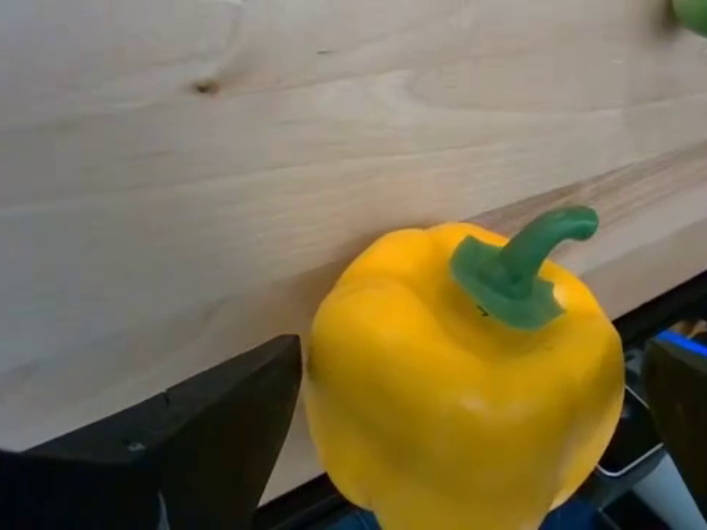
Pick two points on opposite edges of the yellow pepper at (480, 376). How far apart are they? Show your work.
Actual size ~ 7.5 cm
Edges: (305, 399), (621, 359)
Apparent size = sqrt((621 - 305)**2 + (399 - 359)**2) = 319 px
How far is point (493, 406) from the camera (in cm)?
9.0
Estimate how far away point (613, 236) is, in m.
0.199
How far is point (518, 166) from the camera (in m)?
0.150
